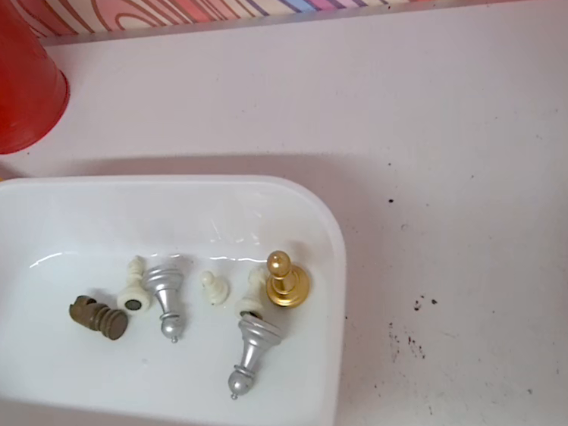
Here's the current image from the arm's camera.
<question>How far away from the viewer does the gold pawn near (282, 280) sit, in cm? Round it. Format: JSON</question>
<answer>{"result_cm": 29}</answer>
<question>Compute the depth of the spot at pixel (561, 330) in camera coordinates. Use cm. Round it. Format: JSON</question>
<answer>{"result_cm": 27}</answer>
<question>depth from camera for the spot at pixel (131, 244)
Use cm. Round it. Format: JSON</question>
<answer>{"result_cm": 34}</answer>
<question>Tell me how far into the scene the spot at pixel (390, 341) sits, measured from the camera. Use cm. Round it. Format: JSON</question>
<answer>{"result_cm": 28}</answer>
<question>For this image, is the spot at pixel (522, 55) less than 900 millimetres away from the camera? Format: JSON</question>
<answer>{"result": true}</answer>
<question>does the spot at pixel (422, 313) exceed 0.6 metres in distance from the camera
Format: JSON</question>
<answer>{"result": false}</answer>
